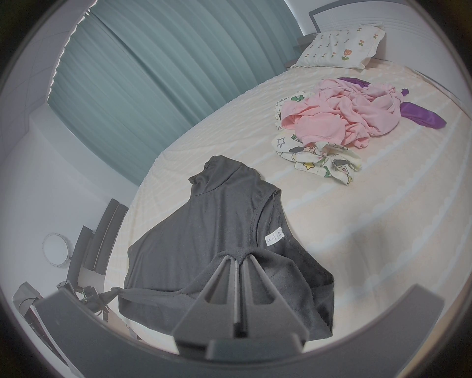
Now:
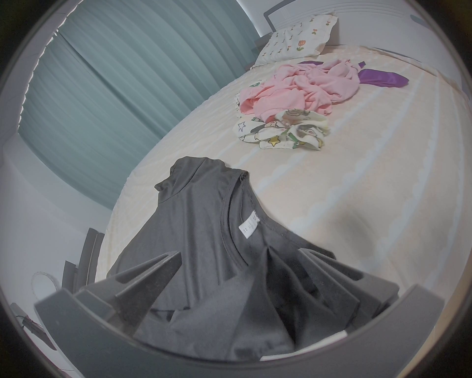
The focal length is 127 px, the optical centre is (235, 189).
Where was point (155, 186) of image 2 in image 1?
[189, 178]
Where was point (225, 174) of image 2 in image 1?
[260, 188]
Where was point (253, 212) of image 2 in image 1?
[279, 227]
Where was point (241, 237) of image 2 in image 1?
[265, 245]
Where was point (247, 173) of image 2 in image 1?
[280, 190]
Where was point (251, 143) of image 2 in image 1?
[287, 160]
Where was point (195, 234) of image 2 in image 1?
[225, 233]
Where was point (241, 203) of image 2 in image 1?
[270, 217]
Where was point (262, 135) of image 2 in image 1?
[299, 157]
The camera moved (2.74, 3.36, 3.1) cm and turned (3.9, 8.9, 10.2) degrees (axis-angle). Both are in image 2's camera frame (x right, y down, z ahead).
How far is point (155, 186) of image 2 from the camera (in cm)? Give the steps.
In image 1: (189, 178)
Lens distortion: too large to triangulate
Depth by eye ~ 34.9 cm
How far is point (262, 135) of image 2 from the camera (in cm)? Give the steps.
In image 1: (299, 157)
Lens distortion: too large to triangulate
Depth by eye ~ 21.6 cm
